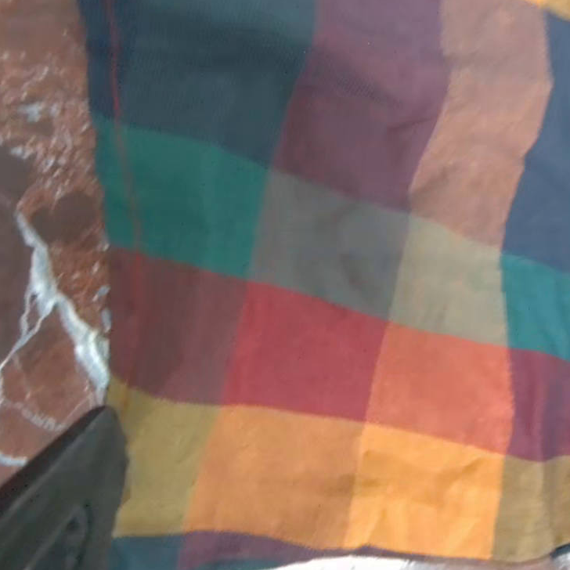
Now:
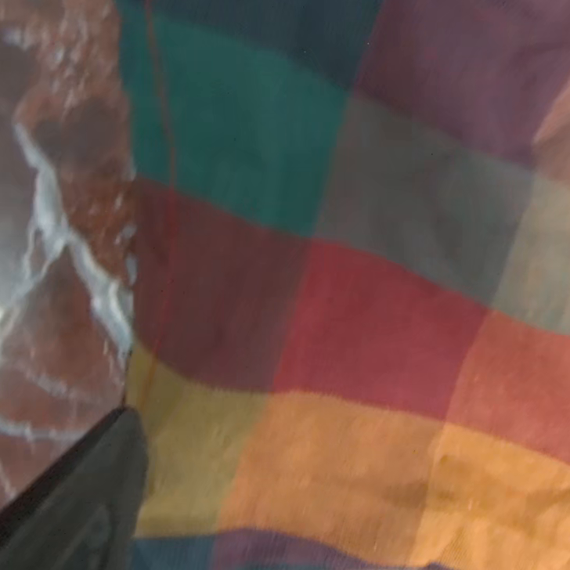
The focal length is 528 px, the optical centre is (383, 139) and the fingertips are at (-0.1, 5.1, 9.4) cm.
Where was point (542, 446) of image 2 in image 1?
[443, 432]
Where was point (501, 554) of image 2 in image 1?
[419, 528]
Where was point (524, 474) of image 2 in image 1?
[431, 458]
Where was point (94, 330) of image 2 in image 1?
[77, 372]
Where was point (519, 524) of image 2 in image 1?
[431, 499]
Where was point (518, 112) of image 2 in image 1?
[394, 171]
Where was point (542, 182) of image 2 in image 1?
[417, 220]
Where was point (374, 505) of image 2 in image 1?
[312, 499]
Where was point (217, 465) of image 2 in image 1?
[181, 471]
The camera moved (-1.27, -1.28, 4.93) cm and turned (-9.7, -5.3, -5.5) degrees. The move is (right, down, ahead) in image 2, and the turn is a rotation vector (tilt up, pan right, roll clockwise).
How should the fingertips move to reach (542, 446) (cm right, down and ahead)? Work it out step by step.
Same point in image 1: (443, 432)
Lens distortion: small
With the camera's turn undone = (443, 432) rotated by (9.7, 5.3, 5.5) degrees = (464, 333)
Shift in y = 333 - 446 = -113 px
Pixels from centre = 333 - 139 = 194 px
Depth = (focal length · move down - pixels from centre · move ahead) / shift = (528 · (-1.28) - 194 · 4.93) / (-113) = (-675.84 - 956.42) / (-113) = -1632.26 / (-113) = 14.4 cm
Right of the camera ≈ 4.3 cm
Down from the camera ≈ 7.8 cm
Offset = (right, down, depth) - fingertips = (4.3, 7.8, 14.4) - (-0.1, 5.1, 9.4) = (4.4, 2.7, 5.0) cm
Is that point where the fingertips would close? no
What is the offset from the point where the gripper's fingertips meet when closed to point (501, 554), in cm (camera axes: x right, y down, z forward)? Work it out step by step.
Same point in image 1: (419, 528)
Lens distortion: small
With the camera's turn undone = (419, 528) rotated by (9.7, 5.3, 5.5) degrees = (432, 410)
Shift in y = 410 - 554 = -144 px
Pixels from centre = 410 - 139 = 271 px
Depth = (focal length · move down - pixels from centre · move ahead) / shift = (528 · (-1.28) - 271 · 4.93) / (-144) = (-675.84 - 1336.03) / (-144) = -2011.87 / (-144) = 14.0 cm
Right of the camera ≈ 3.1 cm
Down from the camera ≈ 10.3 cm
Offset = (right, down, depth) - fingertips = (3.1, 10.3, 14.0) - (-0.1, 5.1, 9.4) = (3.2, 5.2, 4.6) cm
Is that point where the fingertips would close? no
